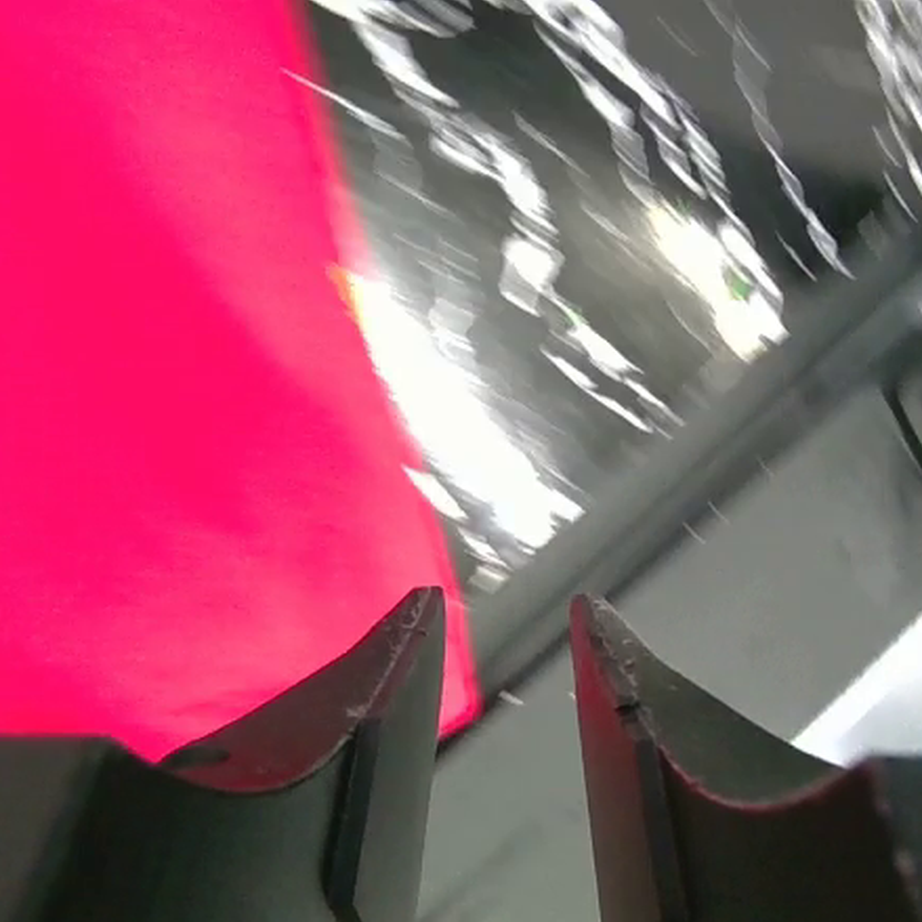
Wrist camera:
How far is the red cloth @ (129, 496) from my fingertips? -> 16.0 centimeters
